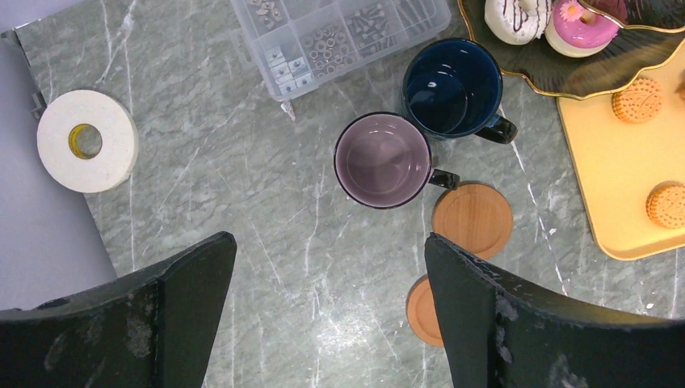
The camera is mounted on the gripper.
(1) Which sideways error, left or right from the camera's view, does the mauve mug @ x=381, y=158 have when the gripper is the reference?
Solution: right
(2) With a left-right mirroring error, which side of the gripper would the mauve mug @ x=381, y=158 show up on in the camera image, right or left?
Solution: left
